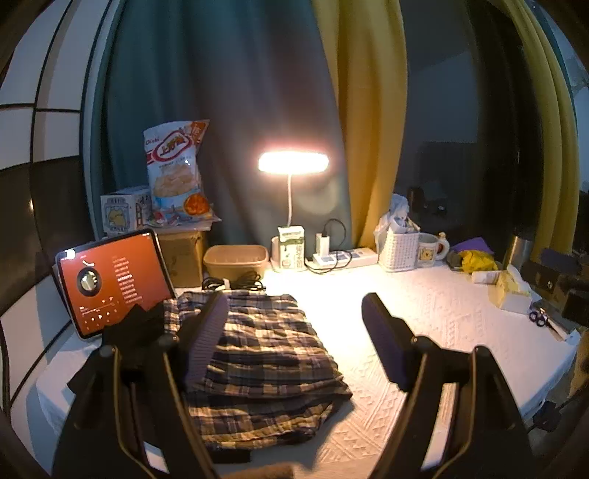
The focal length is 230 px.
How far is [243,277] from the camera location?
535 millimetres

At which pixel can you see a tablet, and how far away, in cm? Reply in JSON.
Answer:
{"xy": [110, 280], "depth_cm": 33.4}

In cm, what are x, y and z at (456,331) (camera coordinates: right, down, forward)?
(32.4, 18.5, 32.9)

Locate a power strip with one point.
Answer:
[346,258]

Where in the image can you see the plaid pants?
[265,354]

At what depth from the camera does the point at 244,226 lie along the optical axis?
1.907 feet

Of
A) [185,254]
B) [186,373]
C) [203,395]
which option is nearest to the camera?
[186,373]

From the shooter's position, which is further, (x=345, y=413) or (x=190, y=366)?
(x=345, y=413)

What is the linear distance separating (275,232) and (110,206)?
1.482 feet

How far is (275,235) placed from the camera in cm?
59.9

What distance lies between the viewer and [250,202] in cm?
54.5

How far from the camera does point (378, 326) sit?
95mm

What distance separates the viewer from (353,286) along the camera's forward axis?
0.522 metres

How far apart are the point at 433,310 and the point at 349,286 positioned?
20.9cm

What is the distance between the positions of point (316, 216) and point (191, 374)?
527mm

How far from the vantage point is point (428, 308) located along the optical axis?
1.359 feet

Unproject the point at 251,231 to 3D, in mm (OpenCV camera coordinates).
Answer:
(-99, -13, 590)

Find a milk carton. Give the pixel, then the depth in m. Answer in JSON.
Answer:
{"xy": [291, 247], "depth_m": 0.579}

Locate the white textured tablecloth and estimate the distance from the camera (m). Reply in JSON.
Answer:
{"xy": [423, 317], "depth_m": 0.390}

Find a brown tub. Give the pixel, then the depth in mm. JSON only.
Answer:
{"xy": [236, 258], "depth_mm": 580}

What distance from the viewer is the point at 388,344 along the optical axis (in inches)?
3.27

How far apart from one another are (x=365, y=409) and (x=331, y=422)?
5.1 centimetres

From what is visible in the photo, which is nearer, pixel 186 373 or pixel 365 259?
pixel 186 373
